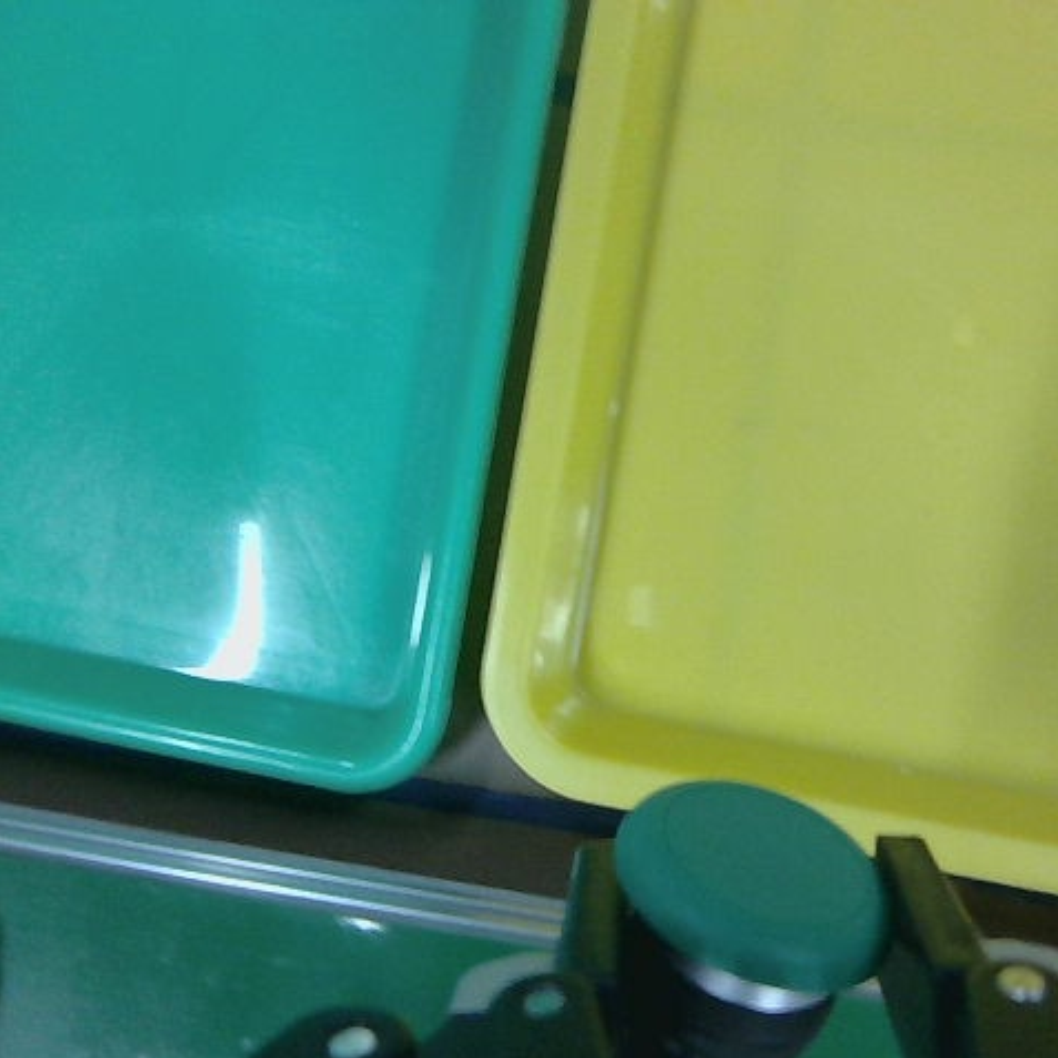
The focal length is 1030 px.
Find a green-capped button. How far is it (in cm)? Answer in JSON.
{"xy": [741, 875], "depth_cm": 14.0}
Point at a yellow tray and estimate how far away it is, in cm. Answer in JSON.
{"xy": [943, 515], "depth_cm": 33.8}
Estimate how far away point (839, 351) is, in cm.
33.6
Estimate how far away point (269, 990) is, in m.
0.28
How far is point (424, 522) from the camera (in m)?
0.34
